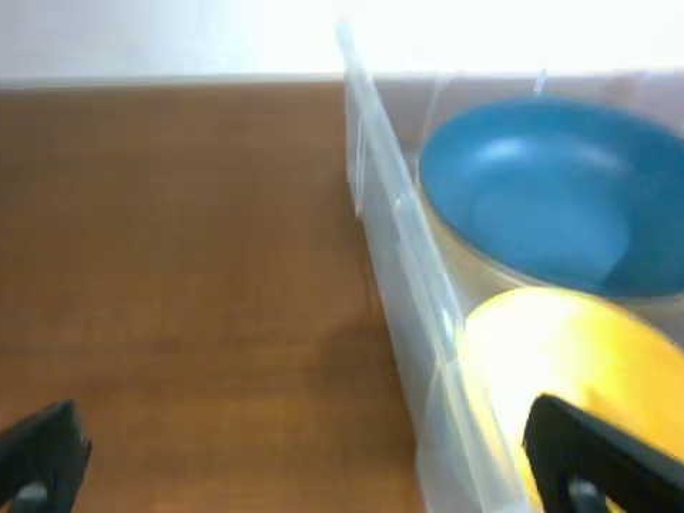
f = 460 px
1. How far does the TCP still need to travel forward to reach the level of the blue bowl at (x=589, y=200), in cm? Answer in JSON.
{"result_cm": 27.2}
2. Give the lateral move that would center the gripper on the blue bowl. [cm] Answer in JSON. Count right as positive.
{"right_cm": 21.8}
